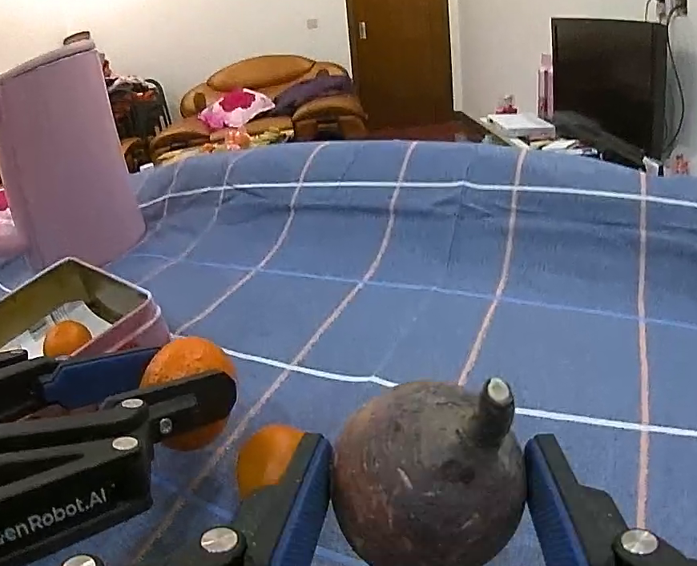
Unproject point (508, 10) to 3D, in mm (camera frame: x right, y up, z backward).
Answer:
(943, 1762, -2673)

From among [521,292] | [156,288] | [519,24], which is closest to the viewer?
[521,292]

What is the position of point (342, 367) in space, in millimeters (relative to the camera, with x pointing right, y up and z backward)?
(-3, -43, -253)

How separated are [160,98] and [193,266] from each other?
403.1 cm

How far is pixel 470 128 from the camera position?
3.916 m

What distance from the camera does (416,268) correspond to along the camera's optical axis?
32.7 cm

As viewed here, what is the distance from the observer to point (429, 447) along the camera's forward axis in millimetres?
95

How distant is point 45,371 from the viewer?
0.543ft

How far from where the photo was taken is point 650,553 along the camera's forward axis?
2.34 inches

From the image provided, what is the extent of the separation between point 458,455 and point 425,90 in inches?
176.76

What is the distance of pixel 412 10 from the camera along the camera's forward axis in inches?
150.34

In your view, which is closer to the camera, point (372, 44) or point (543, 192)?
point (543, 192)

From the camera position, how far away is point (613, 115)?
1.468 metres

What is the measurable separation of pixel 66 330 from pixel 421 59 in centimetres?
434.0

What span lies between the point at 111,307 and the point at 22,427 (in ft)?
0.728

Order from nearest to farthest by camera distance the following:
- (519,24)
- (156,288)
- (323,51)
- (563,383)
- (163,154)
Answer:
(563,383) → (156,288) → (519,24) → (163,154) → (323,51)

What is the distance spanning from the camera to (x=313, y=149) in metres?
0.429

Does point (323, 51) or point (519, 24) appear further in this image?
point (323, 51)

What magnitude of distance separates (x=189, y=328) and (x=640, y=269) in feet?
0.957

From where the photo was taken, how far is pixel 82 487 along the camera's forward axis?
9.4cm

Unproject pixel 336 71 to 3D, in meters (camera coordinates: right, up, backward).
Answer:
(-0.144, 1.700, -3.715)

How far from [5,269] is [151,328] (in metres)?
0.366

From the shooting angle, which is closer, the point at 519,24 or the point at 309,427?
the point at 309,427
